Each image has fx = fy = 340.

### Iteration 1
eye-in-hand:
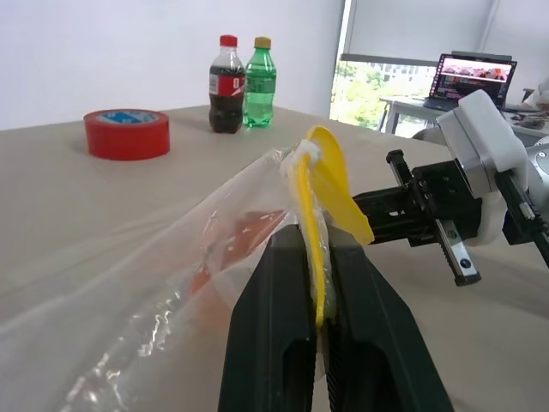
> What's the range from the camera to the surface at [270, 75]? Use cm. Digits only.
60.6
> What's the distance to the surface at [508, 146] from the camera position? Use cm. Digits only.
15.3
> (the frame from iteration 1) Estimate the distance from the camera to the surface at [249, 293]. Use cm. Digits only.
6.6
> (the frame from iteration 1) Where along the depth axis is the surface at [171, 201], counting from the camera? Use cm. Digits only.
34.6

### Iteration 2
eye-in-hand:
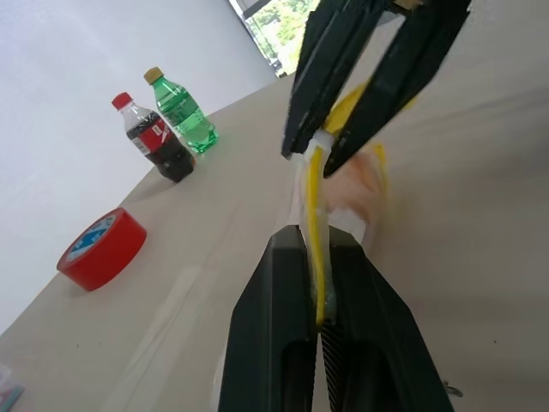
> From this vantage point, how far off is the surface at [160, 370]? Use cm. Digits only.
24.0
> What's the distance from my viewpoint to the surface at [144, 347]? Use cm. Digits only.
27.4
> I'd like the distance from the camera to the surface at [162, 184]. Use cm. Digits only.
61.2
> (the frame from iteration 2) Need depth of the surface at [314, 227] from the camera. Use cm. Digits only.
7.3
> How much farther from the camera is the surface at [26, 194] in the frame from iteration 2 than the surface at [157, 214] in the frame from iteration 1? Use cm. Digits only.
37.4
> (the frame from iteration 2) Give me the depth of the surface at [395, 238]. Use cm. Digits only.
20.0
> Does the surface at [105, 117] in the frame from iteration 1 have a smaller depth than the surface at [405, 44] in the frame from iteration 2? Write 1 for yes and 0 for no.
0
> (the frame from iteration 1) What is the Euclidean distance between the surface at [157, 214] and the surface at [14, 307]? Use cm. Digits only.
14.0
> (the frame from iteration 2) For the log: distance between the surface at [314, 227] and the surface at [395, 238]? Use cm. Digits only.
14.2
